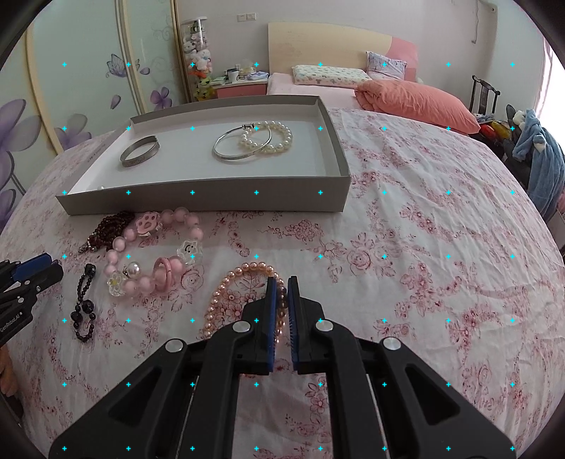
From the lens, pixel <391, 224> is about 0.16 meters away.
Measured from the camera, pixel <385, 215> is 0.16 meters away.
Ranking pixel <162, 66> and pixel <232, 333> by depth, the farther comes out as pixel <162, 66>.
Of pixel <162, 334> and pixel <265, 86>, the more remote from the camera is pixel <265, 86>.
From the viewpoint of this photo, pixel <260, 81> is 1.53 meters away.
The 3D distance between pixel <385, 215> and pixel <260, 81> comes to 1.86 meters.
